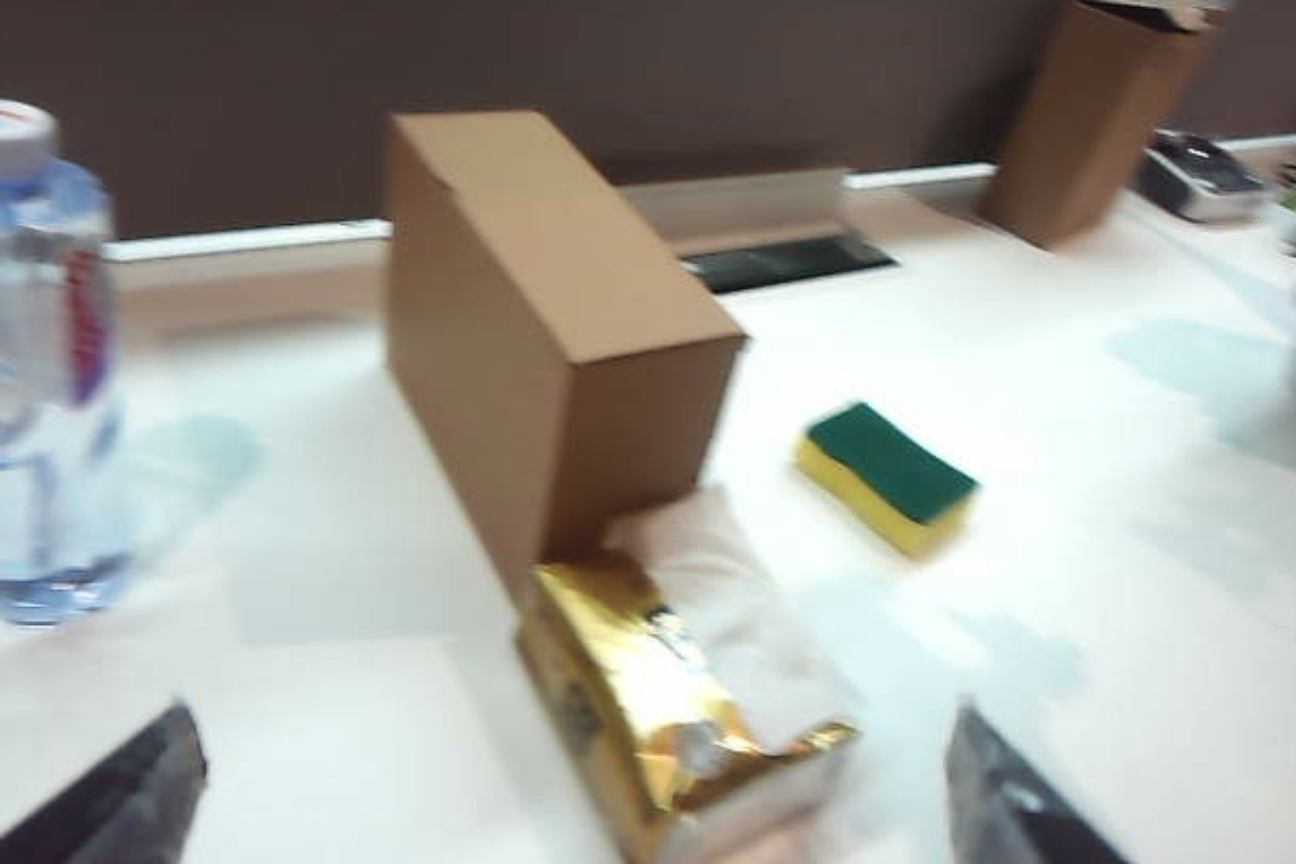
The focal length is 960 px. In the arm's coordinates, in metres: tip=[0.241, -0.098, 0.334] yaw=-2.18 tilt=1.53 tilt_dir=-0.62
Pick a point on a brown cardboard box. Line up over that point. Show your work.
Brown cardboard box: pixel (558, 354)
Where the gripper would land: below the image
Error right in the image ≈ -0.017 m
Error up in the image ≈ 0.280 m
Image right, in the arm's axes = (cos(yaw), sin(yaw)) = (cos(-2.18), sin(-2.18)) = (-0.572, -0.820)
Image up, in the arm's axes = (-sin(yaw), cos(yaw)) = (0.820, -0.572)
Move = error right * image right + error up * image up = -0.017 * (-0.572, -0.820) + 0.280 * (0.820, -0.572) = (0.239, -0.146) m
New position = tip + move = (0.241, -0.098) + (0.239, -0.146) = (0.480, -0.244) m
Distance to move = sqrt(0.239^2 + (-0.146)^2) = 0.280 m
Lined up already (within 0.02 m)? 0.280 >= 0.02, so no
